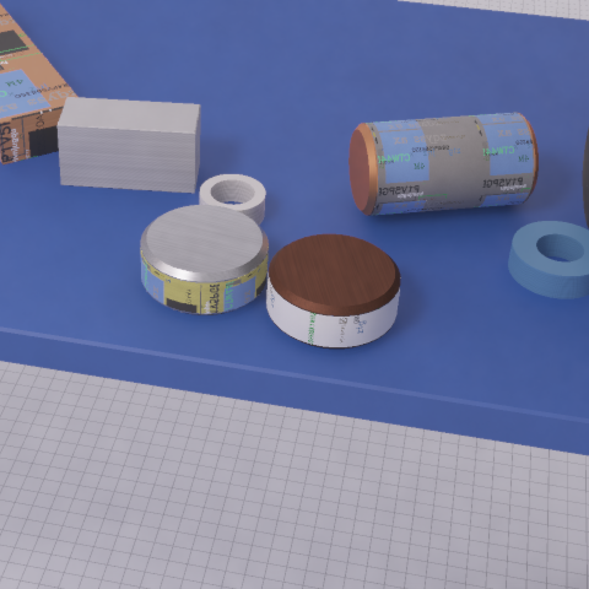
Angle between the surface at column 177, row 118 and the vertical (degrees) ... 90°
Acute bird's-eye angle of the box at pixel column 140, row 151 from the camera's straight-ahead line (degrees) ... 90°
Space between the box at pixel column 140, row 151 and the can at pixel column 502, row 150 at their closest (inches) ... 4.4 inches
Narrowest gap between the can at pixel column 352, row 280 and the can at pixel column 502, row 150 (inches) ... 2.1 inches
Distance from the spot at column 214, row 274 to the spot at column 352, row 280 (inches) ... 3.5 inches
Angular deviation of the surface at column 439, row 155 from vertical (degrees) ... 45°
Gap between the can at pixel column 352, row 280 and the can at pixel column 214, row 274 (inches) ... 0.2 inches
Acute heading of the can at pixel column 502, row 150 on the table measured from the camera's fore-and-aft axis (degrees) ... 76°
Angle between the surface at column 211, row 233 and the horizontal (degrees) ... 0°
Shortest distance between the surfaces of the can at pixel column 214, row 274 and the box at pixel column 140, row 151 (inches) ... 2.4 inches
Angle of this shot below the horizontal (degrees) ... 38°
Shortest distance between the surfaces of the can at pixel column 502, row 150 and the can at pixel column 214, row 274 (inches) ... 3.4 inches
